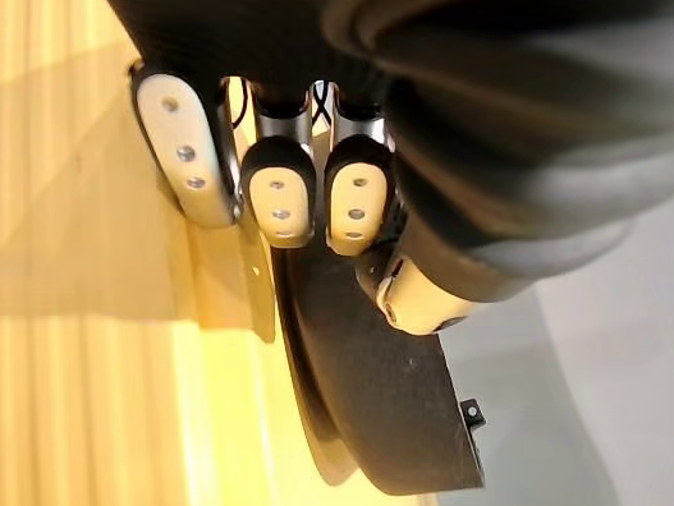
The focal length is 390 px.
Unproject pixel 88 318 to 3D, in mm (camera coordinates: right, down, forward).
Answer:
(-62, 17, 96)

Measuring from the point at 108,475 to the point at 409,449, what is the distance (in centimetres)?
8.1

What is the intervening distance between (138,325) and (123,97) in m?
0.06

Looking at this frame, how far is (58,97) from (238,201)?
61 millimetres

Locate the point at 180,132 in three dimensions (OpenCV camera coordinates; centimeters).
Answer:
(-3.4, -2.6, 8.4)

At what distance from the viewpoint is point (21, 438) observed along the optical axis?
0.09m

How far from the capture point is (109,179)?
0.10 meters

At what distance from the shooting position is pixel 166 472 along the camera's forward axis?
83 millimetres

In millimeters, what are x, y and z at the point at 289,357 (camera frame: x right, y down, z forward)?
(-15, 33, 122)

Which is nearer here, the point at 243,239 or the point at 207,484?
the point at 207,484

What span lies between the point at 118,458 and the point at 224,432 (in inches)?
0.93

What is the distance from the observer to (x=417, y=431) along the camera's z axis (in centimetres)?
11.6

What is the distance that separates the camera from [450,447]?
0.11 m

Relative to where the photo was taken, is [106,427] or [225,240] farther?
[225,240]

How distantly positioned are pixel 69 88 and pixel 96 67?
0.40 inches

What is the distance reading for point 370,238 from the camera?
0.374 feet

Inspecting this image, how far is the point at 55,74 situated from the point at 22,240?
5.1cm

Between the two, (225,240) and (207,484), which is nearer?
(207,484)

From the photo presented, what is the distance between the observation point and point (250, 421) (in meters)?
0.10

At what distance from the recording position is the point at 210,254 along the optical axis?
11.2 cm

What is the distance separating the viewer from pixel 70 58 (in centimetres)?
11.7
